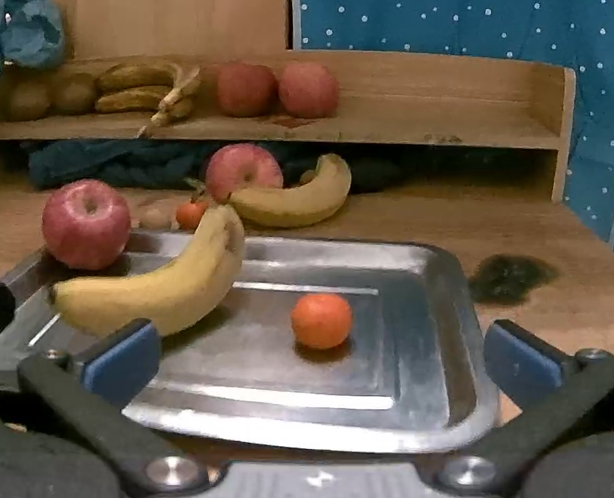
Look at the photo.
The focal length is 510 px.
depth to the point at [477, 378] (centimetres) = 22
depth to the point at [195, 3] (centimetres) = 56
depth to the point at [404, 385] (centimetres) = 24
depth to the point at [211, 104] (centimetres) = 55
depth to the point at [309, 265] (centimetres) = 36
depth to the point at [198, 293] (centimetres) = 28
